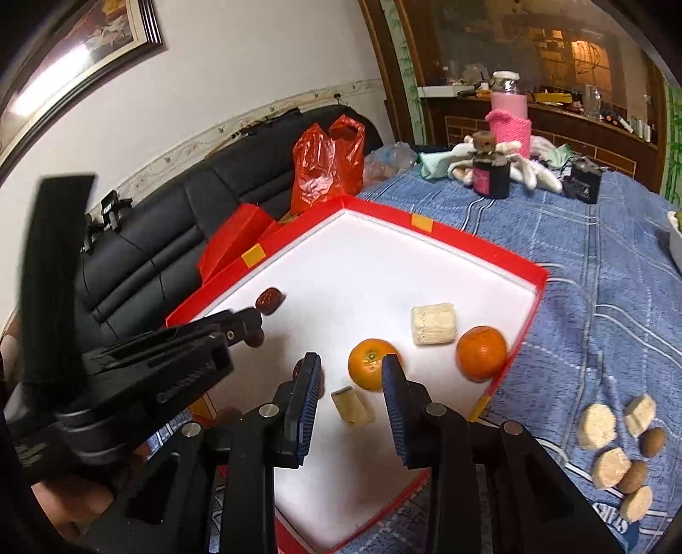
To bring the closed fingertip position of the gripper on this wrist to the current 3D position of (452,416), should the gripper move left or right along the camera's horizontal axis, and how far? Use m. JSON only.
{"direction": "right", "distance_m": 0.032}

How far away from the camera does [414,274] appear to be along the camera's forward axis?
9.17 inches

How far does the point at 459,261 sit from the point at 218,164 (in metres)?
1.076

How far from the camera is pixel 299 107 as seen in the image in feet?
3.855

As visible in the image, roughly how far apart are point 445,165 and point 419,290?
0.247 m

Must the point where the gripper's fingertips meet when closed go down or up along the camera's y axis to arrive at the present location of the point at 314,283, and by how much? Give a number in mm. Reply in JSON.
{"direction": "up", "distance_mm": 46}

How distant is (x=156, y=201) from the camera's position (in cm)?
80.1

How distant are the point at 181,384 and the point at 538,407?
190 mm

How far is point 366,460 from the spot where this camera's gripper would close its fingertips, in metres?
0.064

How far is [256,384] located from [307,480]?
87 millimetres

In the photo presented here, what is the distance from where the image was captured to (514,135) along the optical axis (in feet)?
1.037

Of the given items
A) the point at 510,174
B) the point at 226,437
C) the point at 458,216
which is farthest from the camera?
the point at 510,174

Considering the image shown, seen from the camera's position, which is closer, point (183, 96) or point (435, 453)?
point (435, 453)

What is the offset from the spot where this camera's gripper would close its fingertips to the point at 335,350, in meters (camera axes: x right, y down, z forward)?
(-0.011, 0.007, 0.065)

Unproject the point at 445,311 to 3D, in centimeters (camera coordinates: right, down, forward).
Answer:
(6.4, 1.2, 16.6)

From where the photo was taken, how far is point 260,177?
1.016 m

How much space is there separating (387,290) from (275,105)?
1.388m

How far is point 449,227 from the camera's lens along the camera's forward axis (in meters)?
0.229

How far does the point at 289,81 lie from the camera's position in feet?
3.483

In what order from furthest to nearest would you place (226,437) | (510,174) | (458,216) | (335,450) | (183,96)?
(183,96) → (510,174) → (458,216) → (335,450) → (226,437)

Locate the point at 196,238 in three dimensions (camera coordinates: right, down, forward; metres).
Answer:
(-0.602, -0.220, 0.904)

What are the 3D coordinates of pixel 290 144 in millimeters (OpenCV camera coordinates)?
(-267, -694, 1062)

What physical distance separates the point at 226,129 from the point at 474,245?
1.308 m

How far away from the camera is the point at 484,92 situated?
0.821 m

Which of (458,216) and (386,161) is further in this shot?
(386,161)

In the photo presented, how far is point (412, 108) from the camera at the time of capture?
129.7 centimetres

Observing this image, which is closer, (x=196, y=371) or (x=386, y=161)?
(x=196, y=371)
